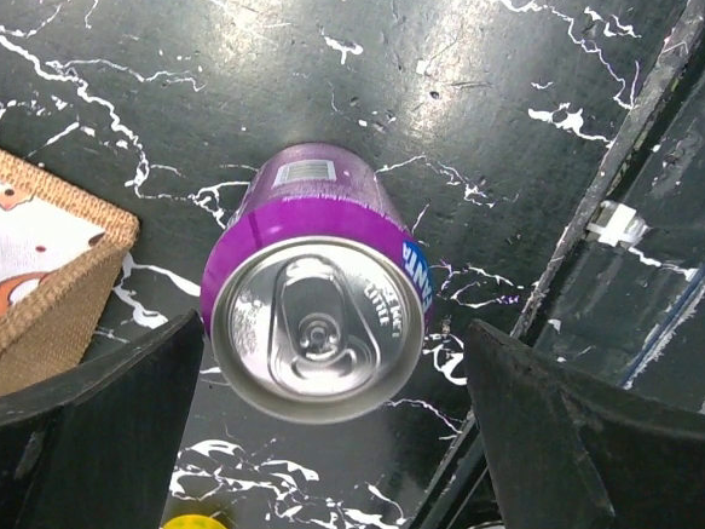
Does the spot at x=524, y=391 sit beyond the 22 centimeters mark from the camera? Answer: Nope
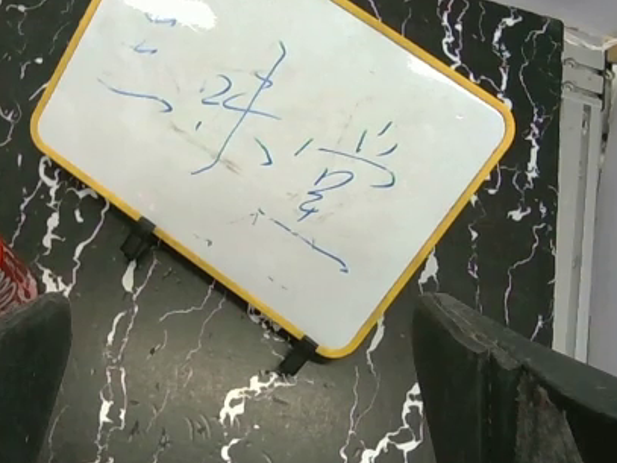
Does the spot at x=78, y=277 sit beyond the 18 centimeters mark from the camera? Answer: Yep
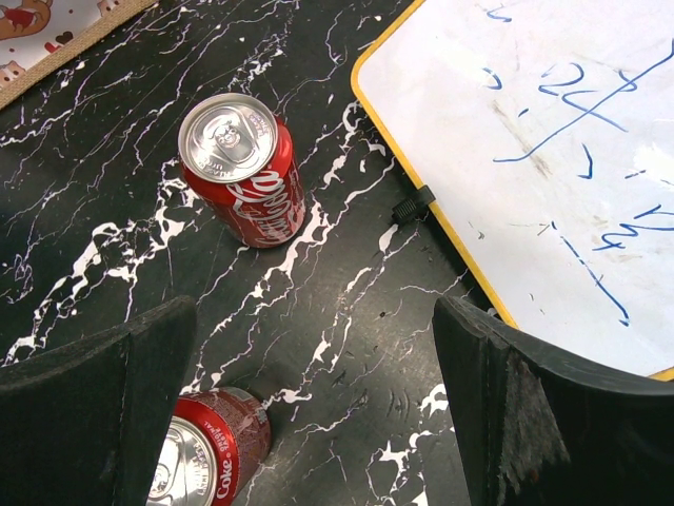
Does the spot at x=123, y=286 sit beyond the 19 centimeters mark from the camera? Answer: Yep
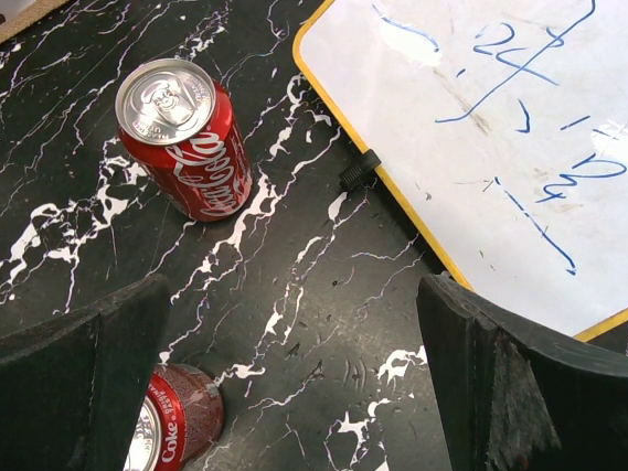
Does the spot at x=536, y=57 sit beyond the 20 centimeters mark from the camera? Answer: Yep
